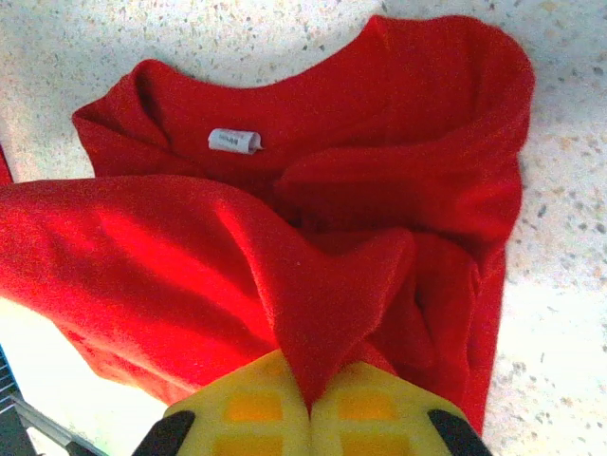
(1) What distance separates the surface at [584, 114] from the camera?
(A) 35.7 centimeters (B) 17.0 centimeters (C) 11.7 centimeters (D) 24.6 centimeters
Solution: C
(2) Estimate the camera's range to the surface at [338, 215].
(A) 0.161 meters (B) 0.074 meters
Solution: A
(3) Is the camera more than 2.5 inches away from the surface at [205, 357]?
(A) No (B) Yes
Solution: B
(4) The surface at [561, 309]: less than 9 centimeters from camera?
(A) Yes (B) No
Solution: B
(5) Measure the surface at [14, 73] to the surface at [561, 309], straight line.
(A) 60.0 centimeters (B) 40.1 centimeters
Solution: B
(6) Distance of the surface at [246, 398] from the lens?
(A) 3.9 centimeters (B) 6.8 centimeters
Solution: B
